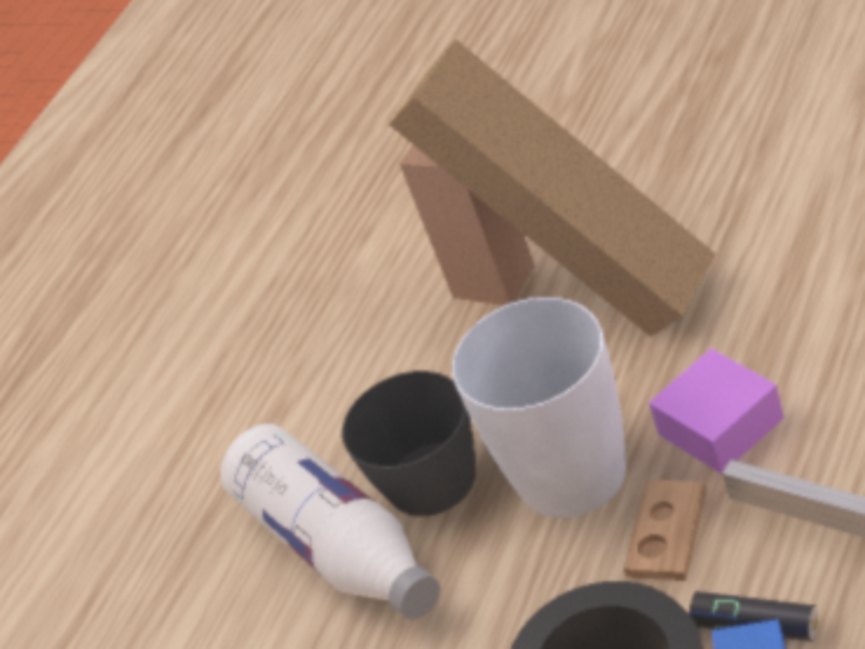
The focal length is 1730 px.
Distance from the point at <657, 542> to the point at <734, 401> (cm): 10.2
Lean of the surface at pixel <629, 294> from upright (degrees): 0
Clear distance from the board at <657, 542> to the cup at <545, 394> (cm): 1.7
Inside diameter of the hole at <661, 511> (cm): 1.6
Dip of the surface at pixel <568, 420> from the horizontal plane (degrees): 88
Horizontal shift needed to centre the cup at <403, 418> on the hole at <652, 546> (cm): 17.3
